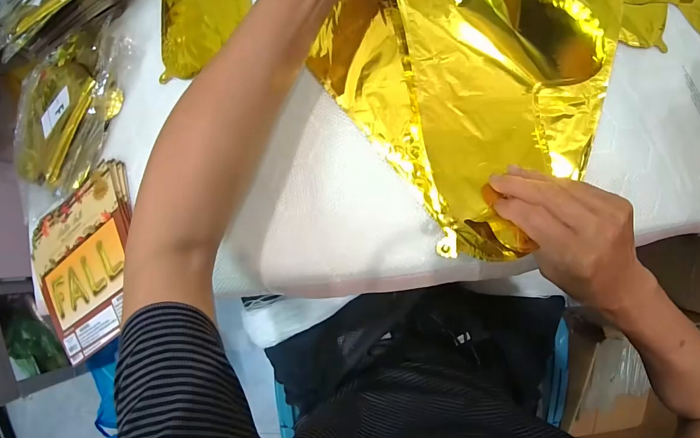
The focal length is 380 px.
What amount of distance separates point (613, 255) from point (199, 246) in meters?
0.28

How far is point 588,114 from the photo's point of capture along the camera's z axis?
1.014 ft

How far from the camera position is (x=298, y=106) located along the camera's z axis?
1.141 feet

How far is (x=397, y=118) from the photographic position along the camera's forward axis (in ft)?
1.09

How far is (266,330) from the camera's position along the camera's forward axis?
0.53m

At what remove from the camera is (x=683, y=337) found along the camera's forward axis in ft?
0.73

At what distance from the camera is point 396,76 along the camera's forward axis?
337 mm

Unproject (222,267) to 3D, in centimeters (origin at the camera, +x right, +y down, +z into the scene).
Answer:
(-12.6, 4.6, 35.0)

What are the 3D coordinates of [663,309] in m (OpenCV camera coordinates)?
(0.266, 0.078, 0.230)

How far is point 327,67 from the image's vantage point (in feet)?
1.13

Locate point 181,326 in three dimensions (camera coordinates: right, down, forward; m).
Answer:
(-0.104, 0.063, 0.203)

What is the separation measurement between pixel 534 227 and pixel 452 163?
0.09 m

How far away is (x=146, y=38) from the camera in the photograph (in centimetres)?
38.0

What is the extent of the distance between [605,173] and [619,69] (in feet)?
0.41

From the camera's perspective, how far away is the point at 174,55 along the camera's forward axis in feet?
1.21

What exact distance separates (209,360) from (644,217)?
40.4 cm

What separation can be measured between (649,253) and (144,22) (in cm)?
106.0
